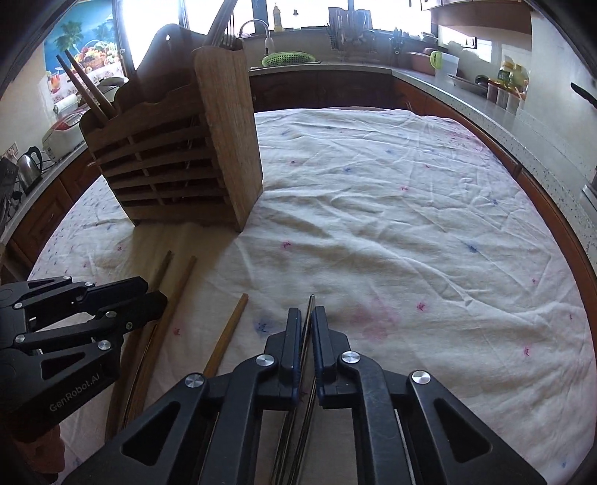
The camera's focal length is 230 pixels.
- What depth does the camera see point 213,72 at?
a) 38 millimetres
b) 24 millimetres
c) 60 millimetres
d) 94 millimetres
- d) 94 millimetres
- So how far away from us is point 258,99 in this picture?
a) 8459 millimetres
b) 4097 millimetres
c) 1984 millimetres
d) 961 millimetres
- d) 961 millimetres
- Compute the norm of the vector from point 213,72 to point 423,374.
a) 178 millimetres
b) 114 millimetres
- a) 178 millimetres
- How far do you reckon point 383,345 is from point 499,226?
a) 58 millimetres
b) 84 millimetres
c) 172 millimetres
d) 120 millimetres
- c) 172 millimetres
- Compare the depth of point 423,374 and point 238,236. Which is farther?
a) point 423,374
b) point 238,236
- b) point 238,236
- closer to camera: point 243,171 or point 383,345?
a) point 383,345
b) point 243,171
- a) point 383,345
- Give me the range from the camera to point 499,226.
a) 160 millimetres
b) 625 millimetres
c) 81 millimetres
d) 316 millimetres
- a) 160 millimetres
